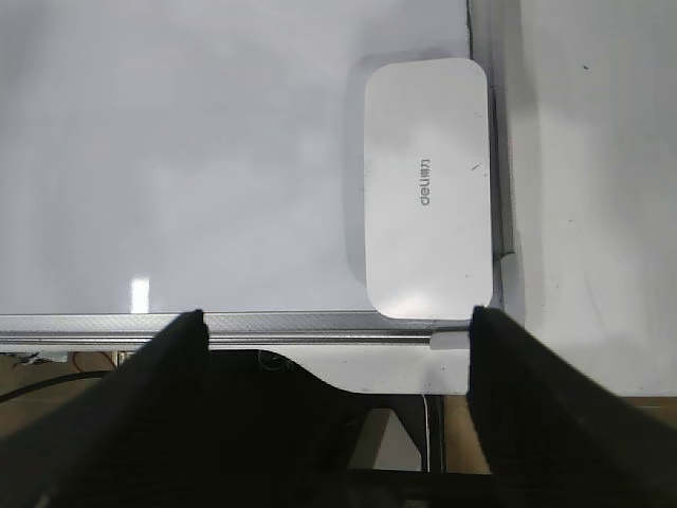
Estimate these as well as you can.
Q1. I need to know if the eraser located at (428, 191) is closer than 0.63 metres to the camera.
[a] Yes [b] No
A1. a

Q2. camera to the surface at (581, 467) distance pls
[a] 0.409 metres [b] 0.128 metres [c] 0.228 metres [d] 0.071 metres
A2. d

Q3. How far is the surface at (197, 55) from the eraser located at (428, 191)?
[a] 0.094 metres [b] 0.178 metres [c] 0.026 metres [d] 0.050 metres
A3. b

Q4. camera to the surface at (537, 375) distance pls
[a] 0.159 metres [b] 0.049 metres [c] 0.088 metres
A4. c

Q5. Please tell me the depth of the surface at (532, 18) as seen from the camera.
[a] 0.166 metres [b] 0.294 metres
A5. b

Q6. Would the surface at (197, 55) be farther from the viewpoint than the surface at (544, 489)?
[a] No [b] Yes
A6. b

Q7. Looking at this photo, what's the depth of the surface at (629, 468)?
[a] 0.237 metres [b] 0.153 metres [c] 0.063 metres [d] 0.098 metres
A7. c

